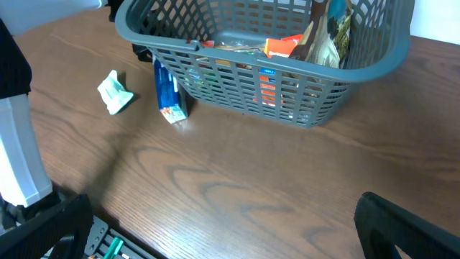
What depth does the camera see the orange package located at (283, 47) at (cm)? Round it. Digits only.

51

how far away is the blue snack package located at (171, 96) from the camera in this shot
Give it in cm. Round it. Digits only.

55

